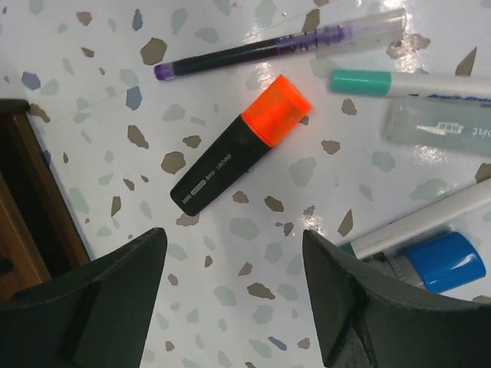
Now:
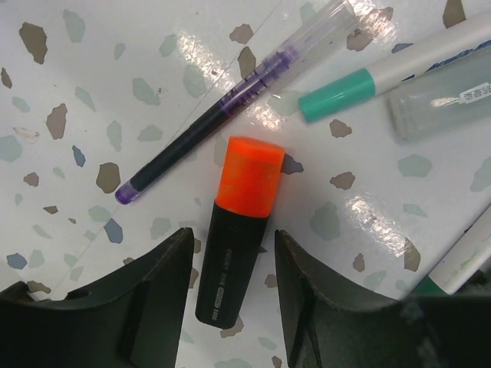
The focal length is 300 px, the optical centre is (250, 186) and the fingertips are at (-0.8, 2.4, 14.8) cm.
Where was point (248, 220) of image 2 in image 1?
[258, 141]
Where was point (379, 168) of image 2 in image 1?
[359, 150]
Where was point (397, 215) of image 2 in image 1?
[353, 190]
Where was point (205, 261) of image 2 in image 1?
[204, 155]
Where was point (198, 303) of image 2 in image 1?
[178, 184]
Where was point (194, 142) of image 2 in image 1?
[239, 60]
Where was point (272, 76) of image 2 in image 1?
[325, 41]
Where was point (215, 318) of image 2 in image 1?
[184, 202]
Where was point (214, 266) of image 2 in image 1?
[208, 162]
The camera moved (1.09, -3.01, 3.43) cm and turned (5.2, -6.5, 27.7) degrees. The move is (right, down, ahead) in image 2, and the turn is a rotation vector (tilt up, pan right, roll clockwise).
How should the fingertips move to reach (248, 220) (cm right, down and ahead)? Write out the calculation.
Match in image 1: (258, 141)
Lens distortion: small
Without the rotation = (258, 141) rotated by (-5.2, 6.5, -27.7) degrees = (275, 161)
Shift in y = 161 − 220 = -59 px
Pixels from centre = 161 − 186 = -25 px
Depth = (focal length × move down − pixels from centre × move ahead) / shift = (300 × (-3.01) − (-25) × 3.43) / (-59) = (-903 − (-85.75)) / (-59) = -817.25 / (-59) = 13.9 cm
Right of the camera = (x − centre x) × depth / focal length = (248 − 250) × 13.9 / 300 = -0.1 cm
Down from the camera = (y − centre y) × depth / focal length = (220 − 186) × 13.9 / 300 = 1.6 cm
Offset = (right, down, depth) − fingertips = (-0.1, 1.6, 13.9) − (-0.8, 2.4, 14.8) = (0.7, -0.8, -0.9) cm
Would closing now pinch that exact spot? maybe
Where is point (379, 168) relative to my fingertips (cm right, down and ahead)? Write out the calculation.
Match in image 1: (359, 150)
Lens distortion: small
Without the rotation = (359, 150) rotated by (-5.2, 6.5, -27.7) degrees = (372, 119)
Shift in y = 119 − 168 = -49 px
Pixels from centre = 119 − 186 = -67 px
Depth = (focal length × move down − pixels from centre × move ahead) / shift = (300 × (-3.01) − (-67) × 3.43) / (-49) = (-903 − (-229.81)) / (-49) = -673.19 / (-49) = 13.7 cm
Right of the camera = (x − centre x) × depth / focal length = (379 − 250) × 13.7 / 300 = 5.9 cm
Down from the camera = (y − centre y) × depth / focal length = (168 − 186) × 13.7 / 300 = -0.8 cm
Offset = (right, down, depth) − fingertips = (5.9, -0.8, 13.7) − (-0.8, 2.4, 14.8) = (6.7, -3.2, -1.1) cm
Would closing now pinch that exact spot? no
